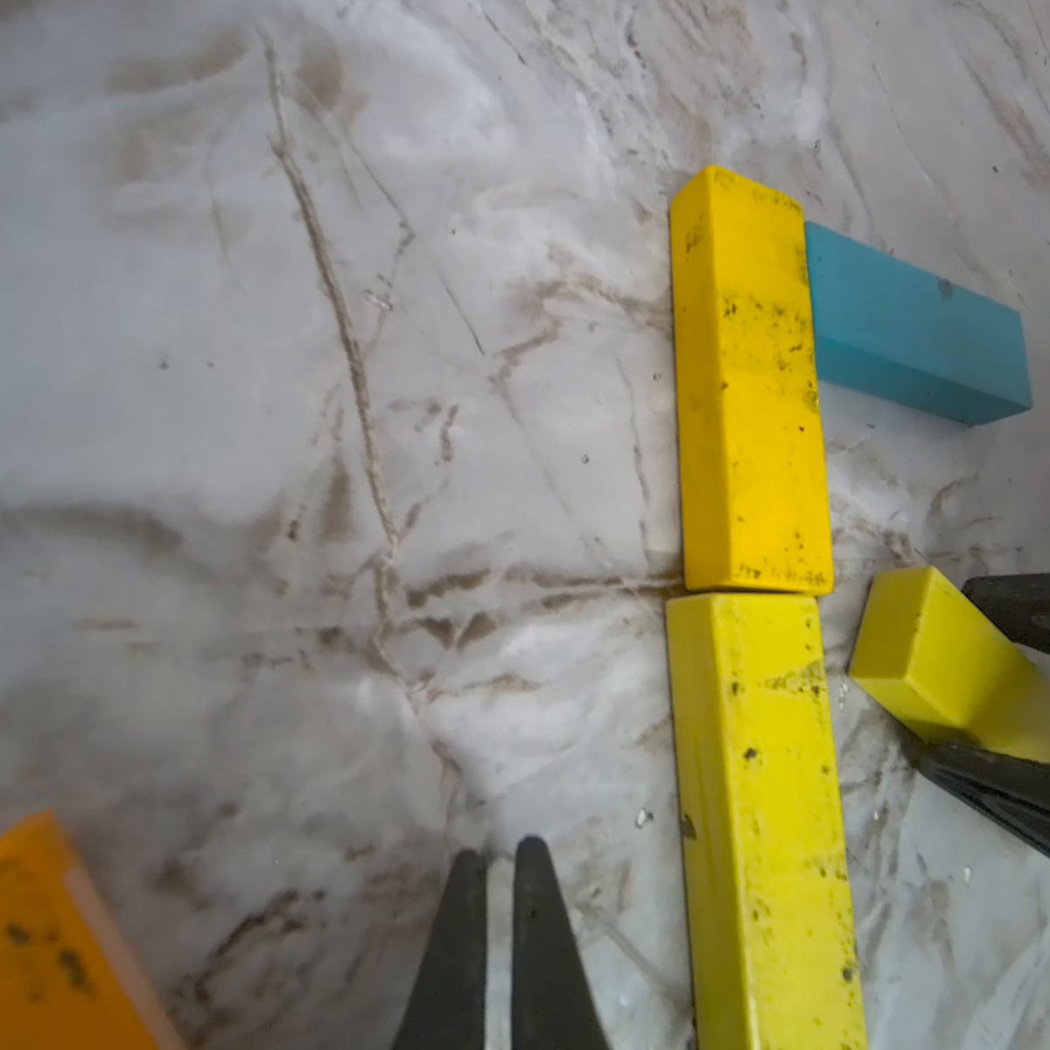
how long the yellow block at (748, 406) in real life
Approx. 0.089 meters.
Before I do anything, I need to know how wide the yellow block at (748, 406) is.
Approx. 0.032 meters.
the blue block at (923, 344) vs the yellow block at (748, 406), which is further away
The blue block.
